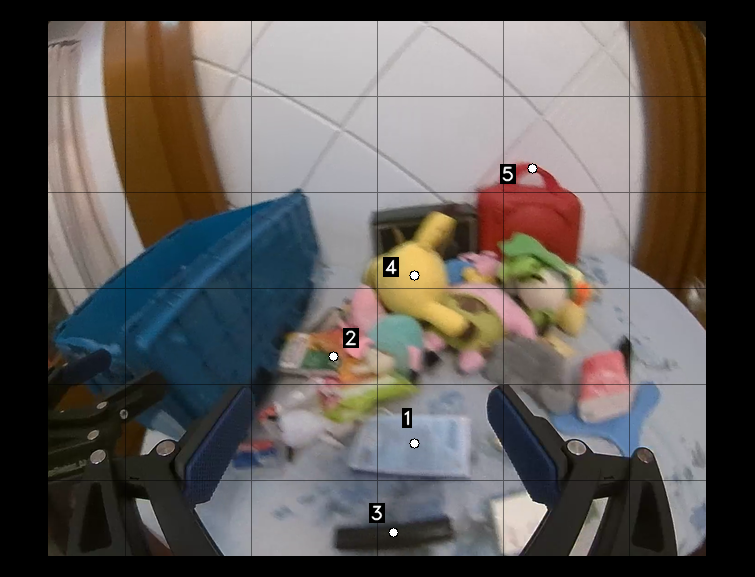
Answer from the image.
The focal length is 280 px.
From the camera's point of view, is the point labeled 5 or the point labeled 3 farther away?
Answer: the point labeled 5
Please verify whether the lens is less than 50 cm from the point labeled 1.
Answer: yes
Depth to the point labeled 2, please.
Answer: 48.0 cm
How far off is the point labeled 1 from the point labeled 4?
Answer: 26.7 cm
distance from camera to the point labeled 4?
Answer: 47.2 cm
